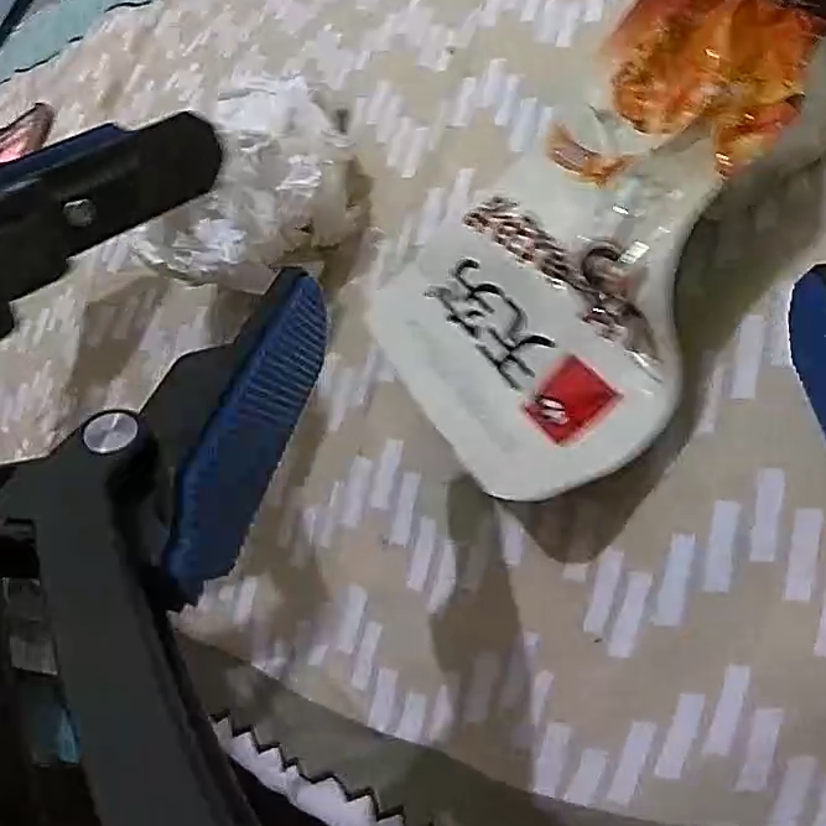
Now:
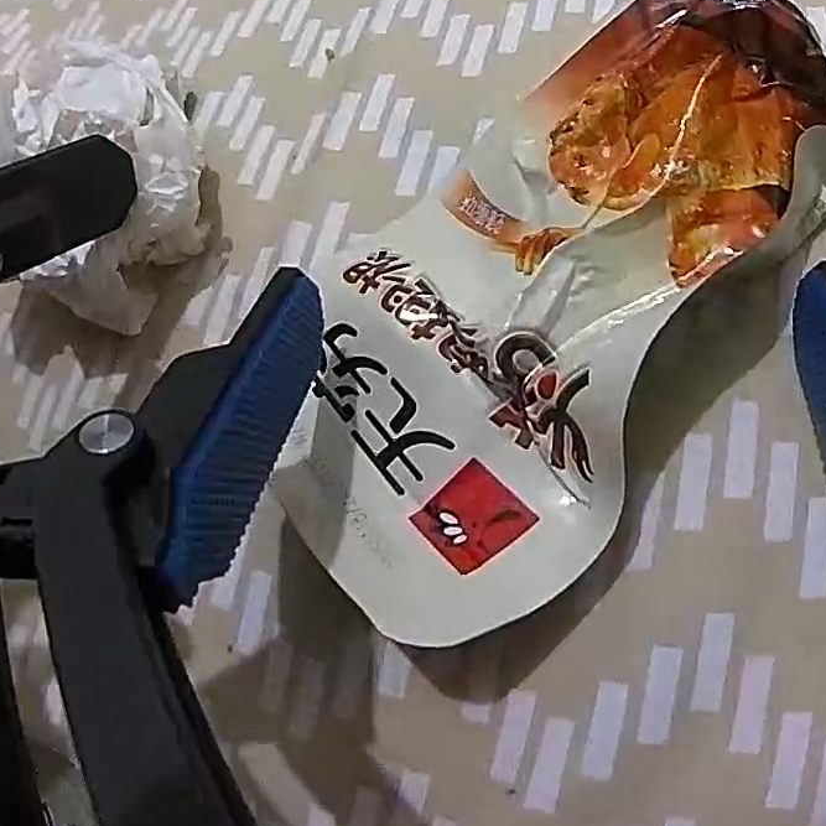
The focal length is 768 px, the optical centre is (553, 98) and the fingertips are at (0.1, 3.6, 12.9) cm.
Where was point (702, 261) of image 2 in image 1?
[739, 164]
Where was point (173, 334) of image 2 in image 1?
[340, 294]
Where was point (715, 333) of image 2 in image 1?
[768, 228]
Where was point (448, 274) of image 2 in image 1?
[546, 206]
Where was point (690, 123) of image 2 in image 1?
[720, 51]
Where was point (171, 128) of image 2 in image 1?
[310, 131]
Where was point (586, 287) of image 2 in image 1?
[650, 201]
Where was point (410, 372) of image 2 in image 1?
[519, 290]
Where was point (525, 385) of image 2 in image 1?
[605, 287]
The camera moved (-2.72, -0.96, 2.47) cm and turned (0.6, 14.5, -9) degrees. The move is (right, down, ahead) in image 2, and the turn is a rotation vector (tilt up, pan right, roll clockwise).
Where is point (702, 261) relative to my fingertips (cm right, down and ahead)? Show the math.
In image 1: (739, 164)
Lens distortion: small
Corrected for the turn = (739, 164) rotated by (-0.6, -14.5, 9) degrees = (529, 183)
Parallax in x = 529 − 702 = -173 px
Pixels from centre = 529 − 553 = -24 px
Depth = (focal length × move right − pixels from centre × move ahead) ÷ parallax = (768 × (-2.72) − (-24) × 2.47) ÷ (-173) = (-2088.96 − (-59.28)) ÷ (-173) = -2029.68 ÷ (-173) = 11.7 cm
Right of the camera = (x − centre x) × depth ÷ focal length = (702 − 553) × 11.7 ÷ 768 = 2.3 cm
Down from the camera = (y − centre y) × depth ÷ focal length = (261 − 98) × 11.7 ÷ 768 = 2.5 cm
Offset = (right, down, depth) − fingertips = (2.3, 2.5, 11.7) − (0.1, 3.6, 12.9) = (2.2, -1.1, -1.2) cm
Is that point where the fingertips would close? maybe
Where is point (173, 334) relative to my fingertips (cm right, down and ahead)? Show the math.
In image 1: (340, 294)
Lens distortion: too large to triangulate
Estimated depth ≈ 14.1 cm
Right of the camera ≈ -8.0 cm
Down from the camera ≈ 5.0 cm
Offset = (right, down, depth) − fingertips = (-8.0, 5.0, 14.1) − (0.1, 3.6, 12.9) = (-8.1, 1.4, 1.2) cm
Is that point where the fingertips would close? no
